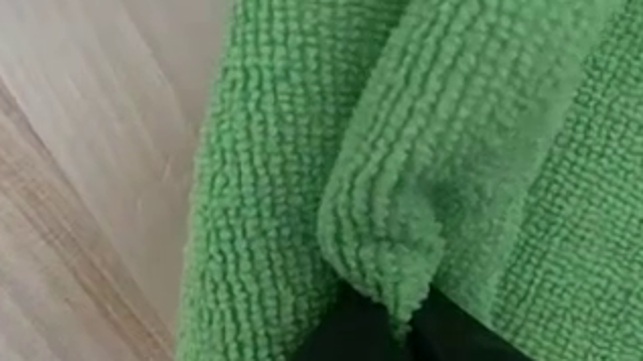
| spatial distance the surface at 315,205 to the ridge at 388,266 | 1.3 centimeters. |
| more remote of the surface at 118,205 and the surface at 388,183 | The surface at 118,205. |
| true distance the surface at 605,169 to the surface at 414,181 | 3.9 centimeters. |
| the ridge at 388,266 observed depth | 9.0 centimeters. |
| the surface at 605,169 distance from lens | 10.9 centimeters. |
